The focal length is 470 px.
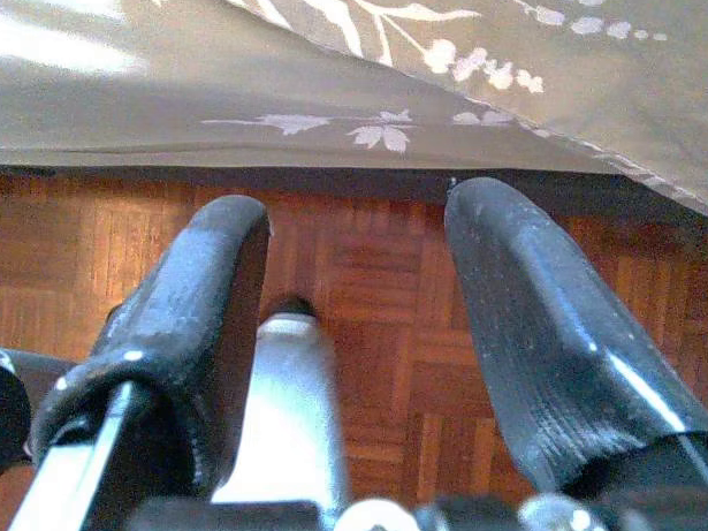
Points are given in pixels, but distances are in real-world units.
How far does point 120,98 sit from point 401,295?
527mm

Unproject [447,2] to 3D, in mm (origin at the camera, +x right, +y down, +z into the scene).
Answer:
(45, -127, 219)

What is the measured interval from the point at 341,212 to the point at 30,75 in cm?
48.8

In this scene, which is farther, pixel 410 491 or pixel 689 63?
pixel 410 491

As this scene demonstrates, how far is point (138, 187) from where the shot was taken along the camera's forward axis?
700mm

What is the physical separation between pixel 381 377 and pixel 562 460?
0.699 m

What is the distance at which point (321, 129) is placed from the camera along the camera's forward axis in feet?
1.028

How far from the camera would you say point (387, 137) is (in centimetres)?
33.2

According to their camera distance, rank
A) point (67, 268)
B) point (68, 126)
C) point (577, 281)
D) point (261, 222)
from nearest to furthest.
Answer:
1. point (577, 281)
2. point (261, 222)
3. point (68, 126)
4. point (67, 268)

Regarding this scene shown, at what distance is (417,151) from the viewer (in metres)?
0.354

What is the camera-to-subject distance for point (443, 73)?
234mm

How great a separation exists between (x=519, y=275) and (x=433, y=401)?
2.366 ft

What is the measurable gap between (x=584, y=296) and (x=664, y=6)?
191 mm

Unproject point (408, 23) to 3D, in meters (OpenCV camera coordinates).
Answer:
(0.026, -0.119, 0.224)

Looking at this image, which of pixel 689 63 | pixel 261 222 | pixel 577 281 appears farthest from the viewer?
pixel 689 63

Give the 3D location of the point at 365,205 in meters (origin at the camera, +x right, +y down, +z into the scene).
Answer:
(0.017, -0.093, 0.714)

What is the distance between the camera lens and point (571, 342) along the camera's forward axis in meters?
0.058

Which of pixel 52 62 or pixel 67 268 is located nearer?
pixel 52 62

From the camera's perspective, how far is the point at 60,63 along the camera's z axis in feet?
0.807

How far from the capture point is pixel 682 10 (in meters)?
0.185

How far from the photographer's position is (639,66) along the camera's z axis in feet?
0.699

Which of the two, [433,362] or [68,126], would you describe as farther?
[433,362]

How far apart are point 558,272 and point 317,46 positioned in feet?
0.665
